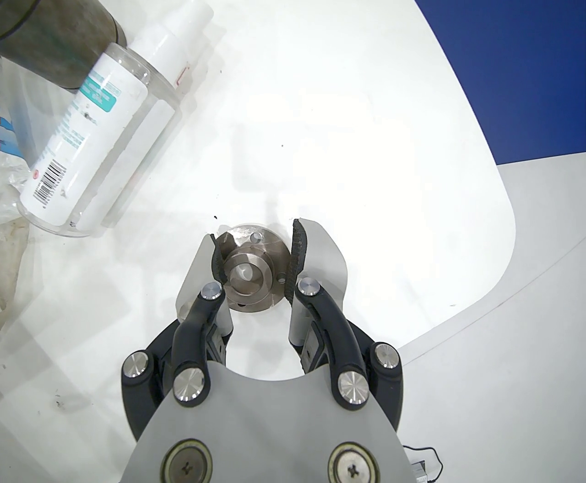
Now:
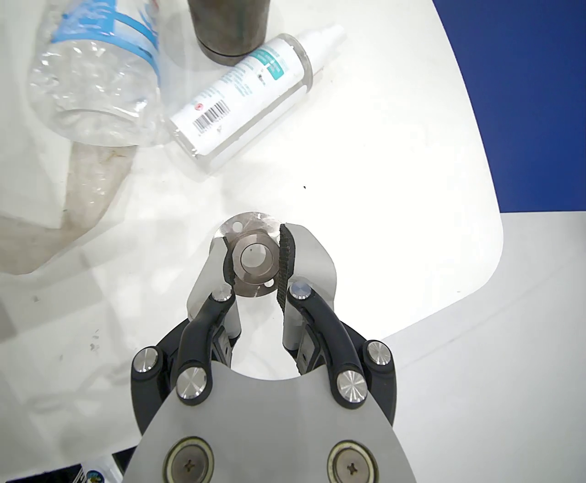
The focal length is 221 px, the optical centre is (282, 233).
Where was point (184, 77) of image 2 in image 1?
[54, 125]
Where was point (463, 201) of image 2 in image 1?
[441, 188]
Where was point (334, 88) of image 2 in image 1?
[227, 80]
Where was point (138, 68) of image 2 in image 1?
out of view
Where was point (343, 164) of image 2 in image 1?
[259, 178]
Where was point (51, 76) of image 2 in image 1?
out of view
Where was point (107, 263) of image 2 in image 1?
[43, 332]
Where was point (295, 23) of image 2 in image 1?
[161, 11]
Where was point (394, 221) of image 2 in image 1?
[342, 235]
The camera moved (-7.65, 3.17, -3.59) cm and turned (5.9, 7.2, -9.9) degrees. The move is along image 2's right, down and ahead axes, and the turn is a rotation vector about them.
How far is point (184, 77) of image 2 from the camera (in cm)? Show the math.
Match in image 1: (54, 125)
Lens distortion: too large to triangulate
Estimated depth ≈ 15.6 cm
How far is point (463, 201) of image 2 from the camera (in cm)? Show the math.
Match in image 1: (441, 188)
Lens distortion: too large to triangulate
Estimated depth ≈ 19.4 cm
